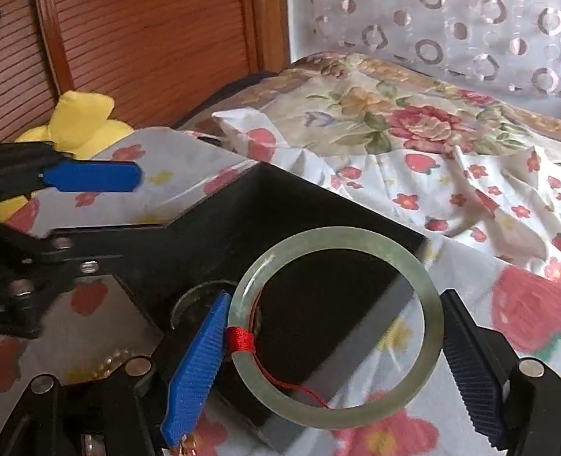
depth to the spot at pixel column 54, row 104 (meters) = 0.734
the spot at pixel column 336, row 34 distance from lens (meters) = 1.903
lens-to-spot at pixel column 335, row 55 distance (meters) = 1.202
measured depth of the spot at pixel column 216, row 41 (meters) = 1.050
depth reading for the spot at pixel column 481, row 120 (meters) = 0.904
real distance the spot at pixel column 90, row 99 to the spot at pixel column 58, row 362 (meters) = 0.536
camera-to-spot at pixel column 90, row 99 distance (meters) = 0.576
the spot at pixel column 58, row 362 distance from viewpoint (meters) = 0.206
